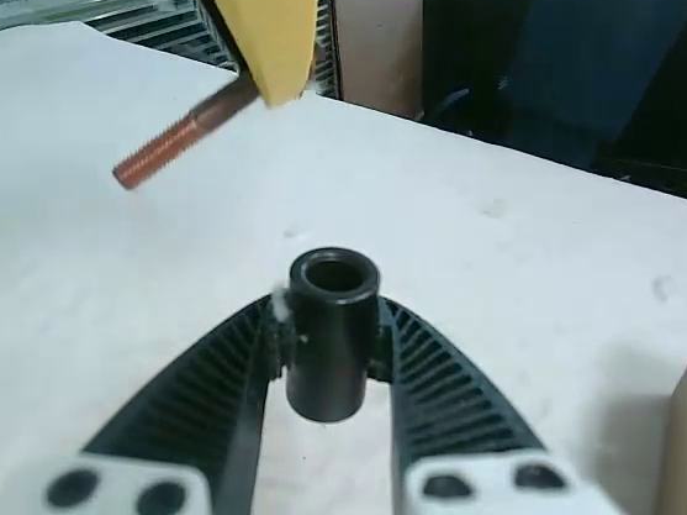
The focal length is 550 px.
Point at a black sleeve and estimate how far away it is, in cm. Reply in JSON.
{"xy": [331, 329], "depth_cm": 12.2}
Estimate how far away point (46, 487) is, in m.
0.071
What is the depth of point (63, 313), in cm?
29.3
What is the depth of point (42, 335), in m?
0.280
